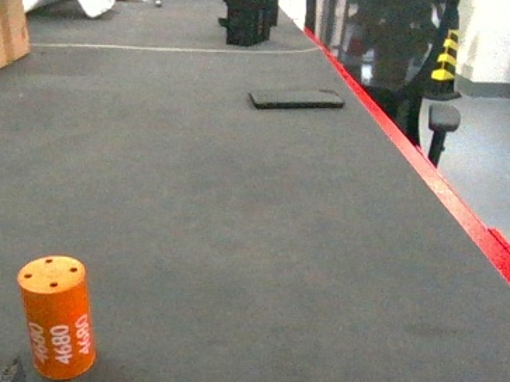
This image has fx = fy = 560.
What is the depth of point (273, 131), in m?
0.93
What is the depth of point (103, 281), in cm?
52.6
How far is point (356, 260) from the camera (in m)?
0.57
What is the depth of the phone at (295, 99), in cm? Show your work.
Real size ≈ 17.2 cm
Opposite edges: (250, 99), (342, 99)
Apparent size = 342 − 250 = 92 px
Distance from the camera = focal length × real size / apparent size = 560 × 17.2 / 92 = 104.7 cm
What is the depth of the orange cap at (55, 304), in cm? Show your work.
Real size ≈ 8.9 cm
Opposite edges: (48, 258), (68, 378)
Apparent size = √((68 − 48)² + (378 − 258)²) = 122 px
Distance from the camera = focal length × real size / apparent size = 560 × 8.9 / 122 = 40.9 cm
